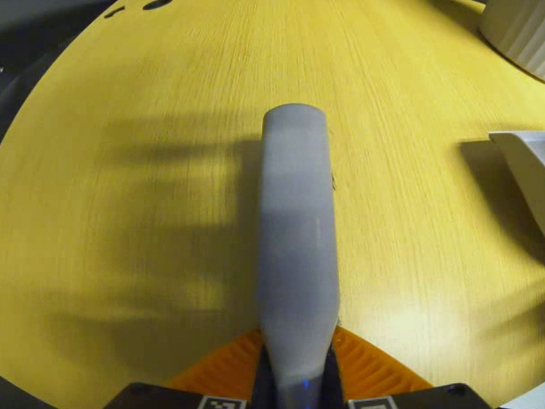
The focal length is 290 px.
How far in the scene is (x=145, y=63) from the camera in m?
0.259

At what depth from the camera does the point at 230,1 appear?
307 mm

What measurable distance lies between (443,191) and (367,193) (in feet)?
0.201

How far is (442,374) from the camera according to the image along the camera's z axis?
0.438 feet

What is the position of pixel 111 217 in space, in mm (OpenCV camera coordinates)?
(-122, 12, 191)

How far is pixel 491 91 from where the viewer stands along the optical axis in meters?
0.224

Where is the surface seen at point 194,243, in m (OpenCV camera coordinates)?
(-0.052, 0.029, 0.180)

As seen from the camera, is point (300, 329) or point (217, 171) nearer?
point (300, 329)

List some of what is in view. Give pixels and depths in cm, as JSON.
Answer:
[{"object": "yellow desktop", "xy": [159, 211], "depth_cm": 19.1}, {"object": "small broom", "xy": [295, 229], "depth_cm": 11.2}]

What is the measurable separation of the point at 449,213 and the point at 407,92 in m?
0.134

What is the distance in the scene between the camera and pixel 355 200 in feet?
0.612

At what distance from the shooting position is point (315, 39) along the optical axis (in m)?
0.256

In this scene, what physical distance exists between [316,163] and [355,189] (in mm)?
74

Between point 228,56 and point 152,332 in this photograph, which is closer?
point 152,332

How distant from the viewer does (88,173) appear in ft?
0.682

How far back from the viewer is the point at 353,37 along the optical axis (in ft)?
0.843

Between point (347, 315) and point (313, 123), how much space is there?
0.128 metres

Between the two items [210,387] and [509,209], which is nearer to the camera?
[210,387]
